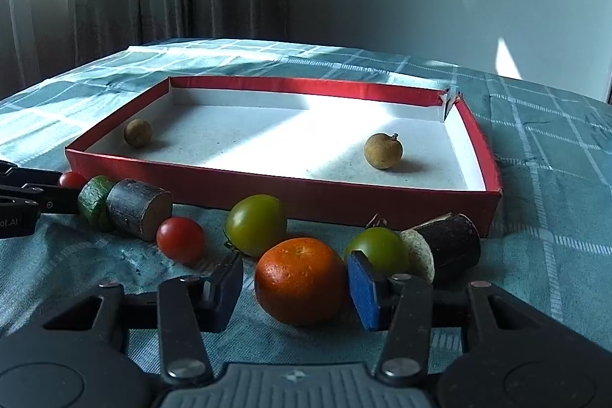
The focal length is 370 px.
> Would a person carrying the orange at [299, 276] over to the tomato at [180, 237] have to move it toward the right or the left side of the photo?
Left
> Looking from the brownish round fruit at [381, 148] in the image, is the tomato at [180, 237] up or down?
Down
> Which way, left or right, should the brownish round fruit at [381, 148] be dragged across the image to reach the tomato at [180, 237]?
Left
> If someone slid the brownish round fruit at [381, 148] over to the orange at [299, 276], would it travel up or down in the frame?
Down
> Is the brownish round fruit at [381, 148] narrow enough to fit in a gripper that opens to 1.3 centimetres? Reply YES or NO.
NO
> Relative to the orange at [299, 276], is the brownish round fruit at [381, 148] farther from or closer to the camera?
Farther
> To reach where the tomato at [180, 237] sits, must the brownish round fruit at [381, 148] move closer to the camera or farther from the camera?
Closer
